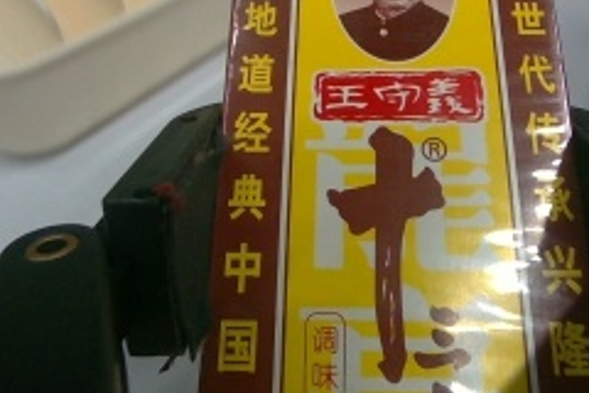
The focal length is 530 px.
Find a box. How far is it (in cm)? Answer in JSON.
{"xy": [403, 303], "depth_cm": 7.2}
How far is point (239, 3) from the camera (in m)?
0.09
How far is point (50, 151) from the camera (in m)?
0.21
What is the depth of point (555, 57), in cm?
8.5
